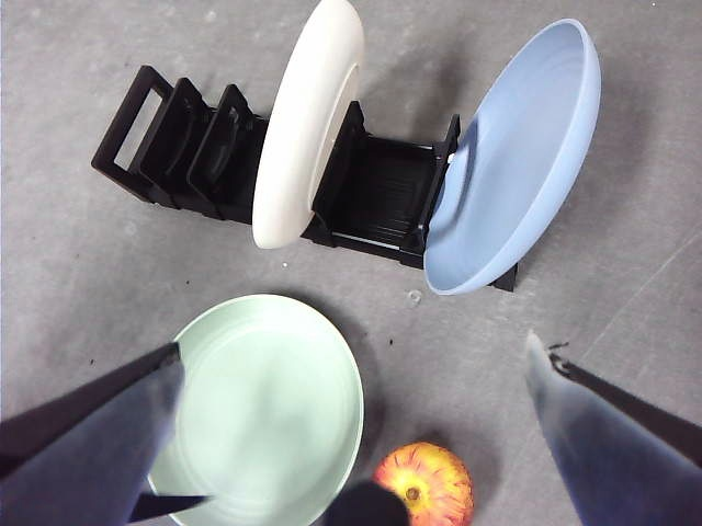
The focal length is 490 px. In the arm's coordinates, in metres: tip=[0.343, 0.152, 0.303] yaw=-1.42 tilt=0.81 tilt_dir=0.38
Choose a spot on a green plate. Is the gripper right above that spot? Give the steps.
Green plate: at (267, 438)
Spot straight below the gripper: (440, 438)
Offset right in the picture ~ -0.145 m
Offset up in the picture ~ 0.001 m
Picture right, in the arm's axes = (cos(yaw), sin(yaw)) = (cos(-1.42), sin(-1.42)) = (0.150, -0.989)
Picture up, in the arm's axes = (-sin(yaw), cos(yaw)) = (0.989, 0.150)
Move = offset right * picture right + offset up * picture up = -0.145 * (0.150, -0.989) + 0.001 * (0.989, 0.150) = (-0.021, 0.144) m
Target = tip + move = (0.343, 0.152) + (-0.021, 0.144) = (0.322, 0.296) m
Length of the move = sqrt((-0.021)**2 + 0.144**2) = 0.146 m
Lined up (within 0.02 m)? 0.146 >= 0.02, so no
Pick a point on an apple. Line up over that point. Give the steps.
Apple: at (420, 471)
Spot straight below the gripper: (440, 438)
Offset right in the picture ~ -0.010 m
Offset up in the picture ~ -0.025 m
Picture right, in the arm's axes = (cos(yaw), sin(yaw)) = (cos(-1.42), sin(-1.42)) = (0.150, -0.989)
Picture up, in the arm's axes = (-sin(yaw), cos(yaw)) = (0.989, 0.150)
Move = offset right * picture right + offset up * picture up = -0.010 * (0.150, -0.989) + (-0.025) * (0.989, 0.150) = (-0.026, 0.006) m
Target = tip + move = (0.343, 0.152) + (-0.026, 0.006) = (0.317, 0.158) m
Length of the move = sqrt((-0.026)**2 + 0.006**2) = 0.027 m
Lined up to begin with (within 0.02 m)? 0.027 >= 0.02, so no
